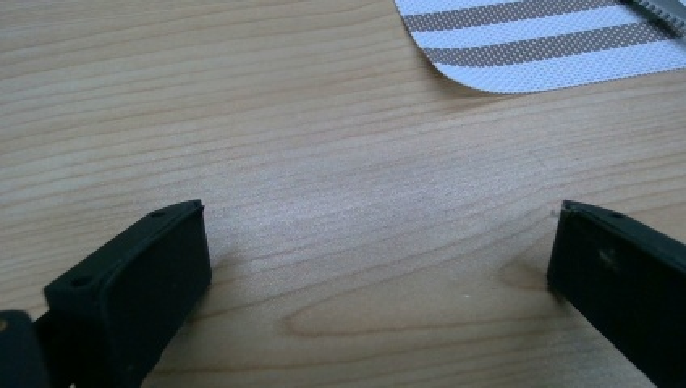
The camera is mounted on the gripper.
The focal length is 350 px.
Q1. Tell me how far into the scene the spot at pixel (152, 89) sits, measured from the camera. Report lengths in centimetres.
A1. The spot at pixel (152, 89) sits about 12.6 centimetres away.

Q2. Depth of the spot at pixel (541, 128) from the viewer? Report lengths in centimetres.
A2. 11.9 centimetres or so.

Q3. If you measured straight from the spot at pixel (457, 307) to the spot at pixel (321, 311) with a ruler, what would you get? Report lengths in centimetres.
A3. My estimate is 3.6 centimetres.

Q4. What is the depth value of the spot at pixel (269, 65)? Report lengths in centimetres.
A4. 13.1 centimetres from the camera.

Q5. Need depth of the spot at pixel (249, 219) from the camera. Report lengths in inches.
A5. Its depth is about 4.1 inches.

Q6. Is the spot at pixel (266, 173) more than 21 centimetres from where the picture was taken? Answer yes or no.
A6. No.

